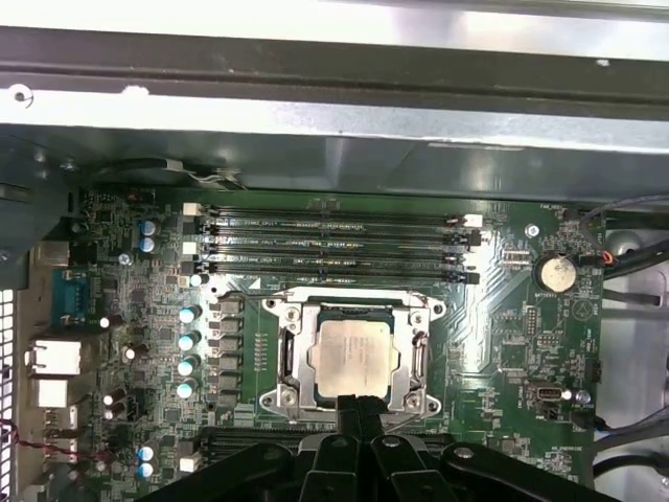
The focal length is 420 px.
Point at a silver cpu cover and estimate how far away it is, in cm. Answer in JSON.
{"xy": [349, 340], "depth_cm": 22.6}
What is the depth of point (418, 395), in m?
0.231
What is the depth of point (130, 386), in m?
0.232
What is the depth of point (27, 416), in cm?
20.3
